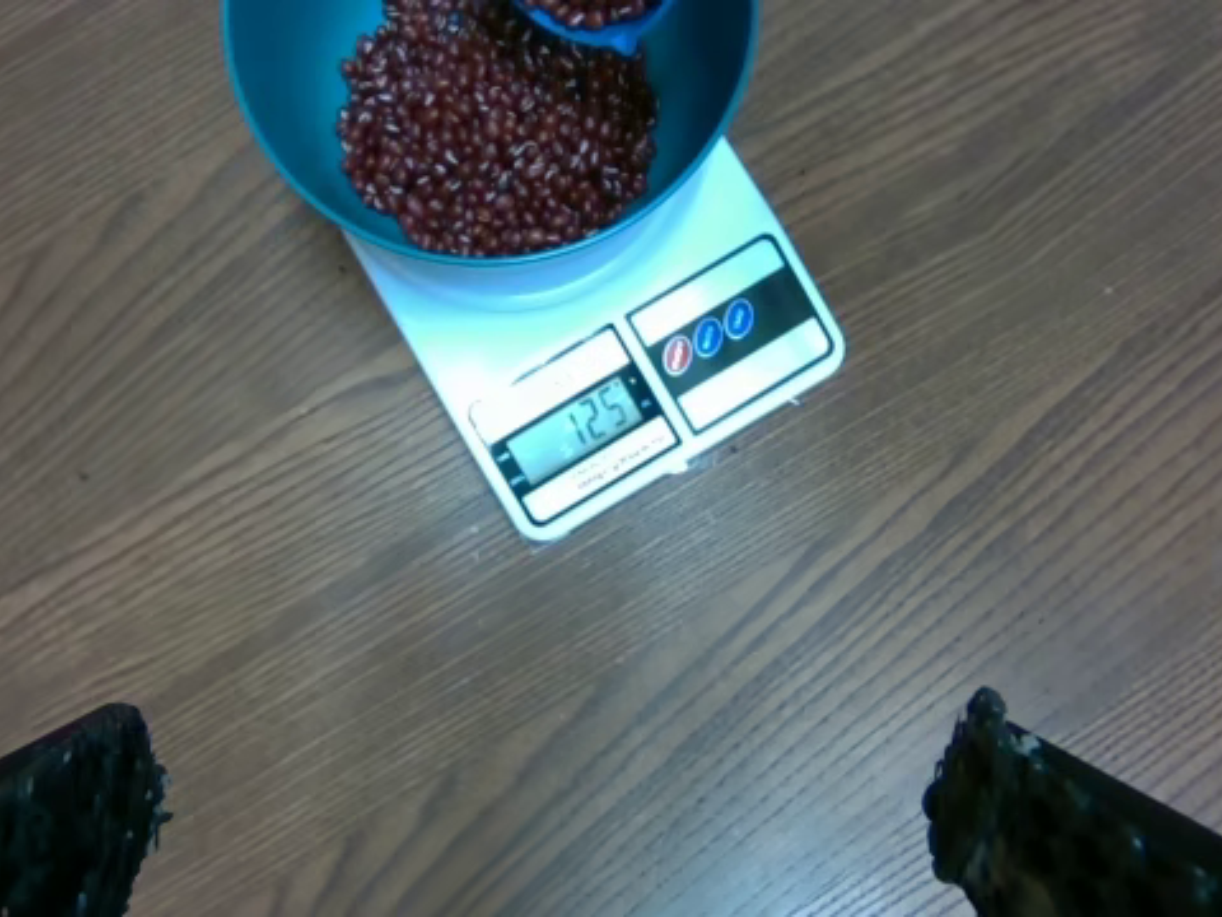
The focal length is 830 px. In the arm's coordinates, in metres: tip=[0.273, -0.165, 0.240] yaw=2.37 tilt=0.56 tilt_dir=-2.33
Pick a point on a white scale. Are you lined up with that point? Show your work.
White scale: pixel (607, 355)
Spot straight below the gripper: (563, 605)
Offset right in the image ≈ 0.017 m
Offset up in the image ≈ 0.100 m
Image right, in the arm's axes = (cos(yaw), sin(yaw)) = (cos(2.37), sin(2.37)) = (-0.717, 0.697)
Image up, in the arm's axes = (-sin(yaw), cos(yaw)) = (-0.697, -0.717)
Move = offset right × image right + offset up × image up = 0.017 × (-0.717, 0.697) + 0.100 × (-0.697, -0.717) = (-0.082, -0.060) m
Goal = tip + move = (0.273, -0.165) + (-0.082, -0.060) = (0.191, -0.225) m
Distance to move = √((-0.082)² + (-0.060)²) = 0.102 m
Lined up (within 0.02 m)? 0.102 ≥ 0.02, so no
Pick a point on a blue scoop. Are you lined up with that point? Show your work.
Blue scoop: pixel (619, 36)
Spot straight below the gripper: (563, 605)
Offset right in the image ≈ 0.016 m
Offset up in the image ≈ 0.179 m
Image right, in the arm's axes = (cos(yaw), sin(yaw)) = (cos(2.37), sin(2.37)) = (-0.717, 0.697)
Image up, in the arm's axes = (-sin(yaw), cos(yaw)) = (-0.697, -0.717)
Move = offset right × image right + offset up × image up = 0.016 × (-0.717, 0.697) + 0.179 × (-0.697, -0.717) = (-0.136, -0.117) m
Goal = tip + move = (0.273, -0.165) + (-0.136, -0.117) = (0.137, -0.282) m
Distance to move = √((-0.136)² + (-0.117)²) = 0.179 m
Lined up (within 0.02 m)? 0.179 ≥ 0.02, so no
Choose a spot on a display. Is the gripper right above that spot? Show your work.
Display: pixel (602, 416)
Spot straight below the gripper: (563, 605)
Offset right in the image ≈ 0.015 m
Offset up in the image ≈ 0.076 m
Image right, in the arm's axes = (cos(yaw), sin(yaw)) = (cos(2.37), sin(2.37)) = (-0.717, 0.697)
Image up, in the arm's axes = (-sin(yaw), cos(yaw)) = (-0.697, -0.717)
Move = offset right × image right + offset up × image up = 0.015 × (-0.717, 0.697) + 0.076 × (-0.697, -0.717) = (-0.064, -0.044) m
Goal = tip + move = (0.273, -0.165) + (-0.064, -0.044) = (0.209, -0.209) m
Distance to move = √((-0.064)² + (-0.044)²) = 0.078 m
Lined up (within 0.02 m)? 0.078 ≥ 0.02, so no
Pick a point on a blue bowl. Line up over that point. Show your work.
Blue bowl: pixel (291, 36)
Spot straight below the gripper: (563, 605)
Offset right in the image ≈ -0.098 m
Offset up in the image ≈ 0.201 m
Image right, in the arm's axes = (cos(yaw), sin(yaw)) = (cos(2.37), sin(2.37)) = (-0.717, 0.697)
Image up, in the arm's axes = (-sin(yaw), cos(yaw)) = (-0.697, -0.717)
Move = offset right × image right + offset up × image up = -0.098 × (-0.717, 0.697) + 0.201 × (-0.697, -0.717) = (-0.070, -0.212) m
Goal = tip + move = (0.273, -0.165) + (-0.070, -0.212) = (0.203, -0.377) m
Distance to move = √((-0.070)² + (-0.212)²) = 0.223 m
Lined up before the move (within 0.02 m)? 0.223 ≥ 0.02, so no
